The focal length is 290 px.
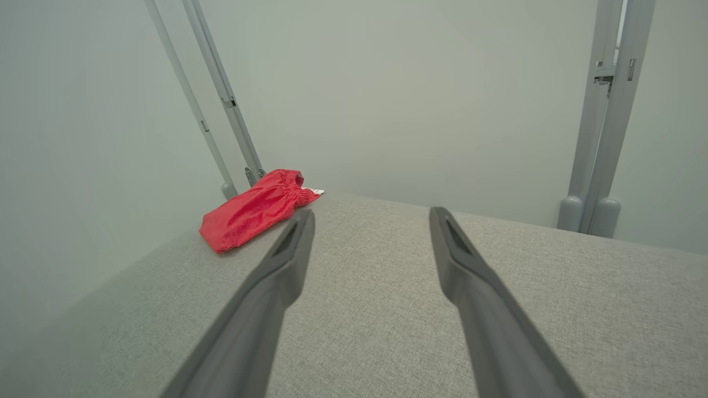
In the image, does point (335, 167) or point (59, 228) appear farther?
point (335, 167)

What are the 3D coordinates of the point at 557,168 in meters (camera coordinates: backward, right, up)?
(-0.553, 0.398, 0.059)

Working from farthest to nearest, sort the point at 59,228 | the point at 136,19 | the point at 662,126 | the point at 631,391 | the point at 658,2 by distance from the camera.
1. the point at 136,19
2. the point at 59,228
3. the point at 662,126
4. the point at 658,2
5. the point at 631,391

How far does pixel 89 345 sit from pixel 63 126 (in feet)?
1.728

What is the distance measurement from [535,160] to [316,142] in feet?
1.837

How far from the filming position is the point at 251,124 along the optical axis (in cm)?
97.0

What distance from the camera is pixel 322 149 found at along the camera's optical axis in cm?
85.7

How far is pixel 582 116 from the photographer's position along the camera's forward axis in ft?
1.610

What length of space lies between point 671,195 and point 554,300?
460mm

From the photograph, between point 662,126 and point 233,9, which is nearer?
point 662,126

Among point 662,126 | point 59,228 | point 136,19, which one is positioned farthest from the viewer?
point 136,19

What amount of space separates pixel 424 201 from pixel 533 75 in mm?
367

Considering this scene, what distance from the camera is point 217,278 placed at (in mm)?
365

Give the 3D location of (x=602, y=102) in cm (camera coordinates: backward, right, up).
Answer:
(-46.8, 42.1, 16.4)

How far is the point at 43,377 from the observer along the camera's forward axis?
11.74 inches

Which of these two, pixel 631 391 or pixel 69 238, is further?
pixel 69 238

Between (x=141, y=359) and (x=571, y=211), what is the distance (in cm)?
71.7

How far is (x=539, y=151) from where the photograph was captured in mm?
556

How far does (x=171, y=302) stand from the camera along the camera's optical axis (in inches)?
13.64

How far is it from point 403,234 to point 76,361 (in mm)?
388

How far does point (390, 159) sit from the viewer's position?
74.9 centimetres

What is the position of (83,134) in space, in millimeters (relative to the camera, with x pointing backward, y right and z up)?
(-630, -594, 141)

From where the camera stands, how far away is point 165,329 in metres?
0.310
